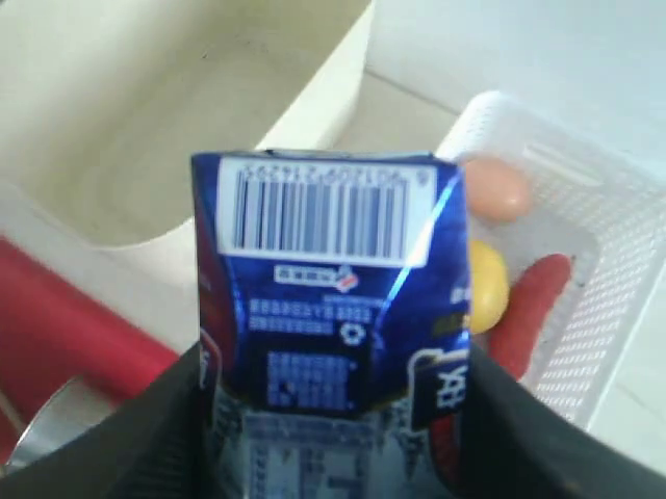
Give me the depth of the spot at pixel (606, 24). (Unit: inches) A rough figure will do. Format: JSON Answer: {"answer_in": 11}
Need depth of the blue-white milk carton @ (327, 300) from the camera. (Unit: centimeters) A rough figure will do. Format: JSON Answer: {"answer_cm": 8}
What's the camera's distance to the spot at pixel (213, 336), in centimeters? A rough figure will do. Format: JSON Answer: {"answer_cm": 8}
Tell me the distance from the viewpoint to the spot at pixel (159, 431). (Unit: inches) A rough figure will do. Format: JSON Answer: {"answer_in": 3}
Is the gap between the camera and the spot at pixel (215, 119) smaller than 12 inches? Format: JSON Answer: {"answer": false}
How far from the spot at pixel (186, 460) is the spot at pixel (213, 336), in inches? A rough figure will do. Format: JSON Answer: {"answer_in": 1}
